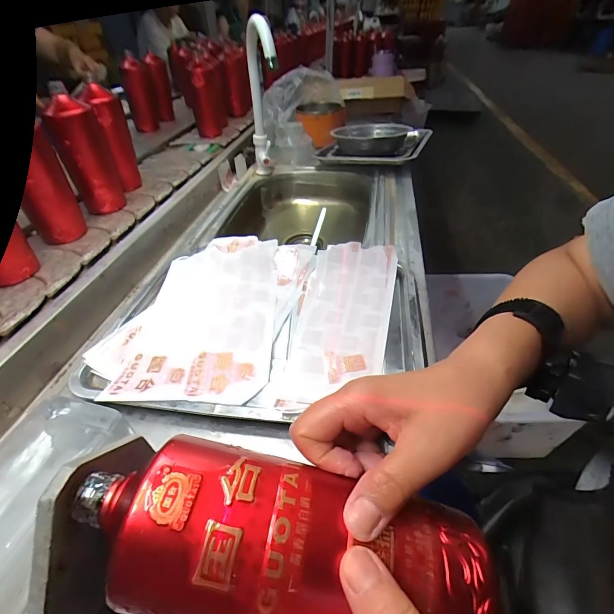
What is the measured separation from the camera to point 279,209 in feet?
2.81

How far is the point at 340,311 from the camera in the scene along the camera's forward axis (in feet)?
1.51

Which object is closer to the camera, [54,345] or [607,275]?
[607,275]

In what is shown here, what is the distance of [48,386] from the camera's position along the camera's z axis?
0.44 meters

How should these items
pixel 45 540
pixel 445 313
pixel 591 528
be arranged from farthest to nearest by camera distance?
pixel 445 313 > pixel 591 528 > pixel 45 540

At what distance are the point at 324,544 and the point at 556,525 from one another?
205 mm

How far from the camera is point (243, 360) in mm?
407

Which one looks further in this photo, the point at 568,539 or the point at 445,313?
the point at 445,313

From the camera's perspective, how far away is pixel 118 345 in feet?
1.41

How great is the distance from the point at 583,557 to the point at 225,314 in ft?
1.35

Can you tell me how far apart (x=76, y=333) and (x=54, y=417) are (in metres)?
0.20

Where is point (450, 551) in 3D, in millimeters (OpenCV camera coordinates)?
(71, 121, 171)

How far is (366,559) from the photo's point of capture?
153mm

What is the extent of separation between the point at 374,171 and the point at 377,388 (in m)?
0.77

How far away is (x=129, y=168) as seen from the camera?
76.1 cm

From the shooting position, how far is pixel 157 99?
3.898 feet

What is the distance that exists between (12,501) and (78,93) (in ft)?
2.38

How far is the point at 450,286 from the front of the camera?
1.25m

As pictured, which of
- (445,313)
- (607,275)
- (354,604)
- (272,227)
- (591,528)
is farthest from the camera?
(445,313)

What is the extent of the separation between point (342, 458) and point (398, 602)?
0.07 meters

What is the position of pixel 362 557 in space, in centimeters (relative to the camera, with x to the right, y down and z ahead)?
(2.5, 11.2, 15.4)

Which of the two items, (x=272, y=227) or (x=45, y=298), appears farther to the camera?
(x=272, y=227)

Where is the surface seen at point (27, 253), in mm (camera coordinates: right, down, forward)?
(-434, -83, 534)
